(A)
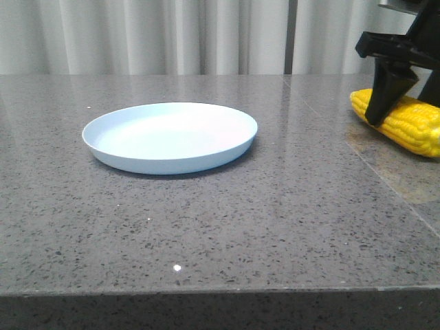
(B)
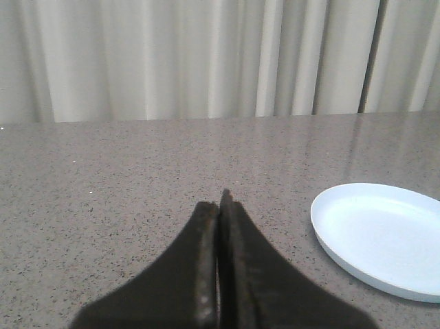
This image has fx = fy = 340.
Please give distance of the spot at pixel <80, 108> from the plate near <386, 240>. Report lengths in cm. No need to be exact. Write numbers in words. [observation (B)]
Fifty-nine centimetres.
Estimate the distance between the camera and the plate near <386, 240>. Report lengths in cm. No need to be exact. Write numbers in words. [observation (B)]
Thirty-seven centimetres.
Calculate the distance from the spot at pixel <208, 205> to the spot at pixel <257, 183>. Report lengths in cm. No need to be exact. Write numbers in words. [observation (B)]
Thirty-eight centimetres.
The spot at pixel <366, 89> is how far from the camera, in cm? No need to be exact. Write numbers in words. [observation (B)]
Seventy-nine centimetres.
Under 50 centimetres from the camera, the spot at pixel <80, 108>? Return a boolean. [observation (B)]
False
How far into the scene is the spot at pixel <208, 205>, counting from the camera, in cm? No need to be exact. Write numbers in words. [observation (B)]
Eleven centimetres.
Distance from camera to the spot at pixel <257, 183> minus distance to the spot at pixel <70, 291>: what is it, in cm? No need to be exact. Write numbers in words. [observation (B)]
Eighteen centimetres.
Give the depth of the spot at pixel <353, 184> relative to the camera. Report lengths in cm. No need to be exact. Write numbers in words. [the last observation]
Forty-five centimetres.
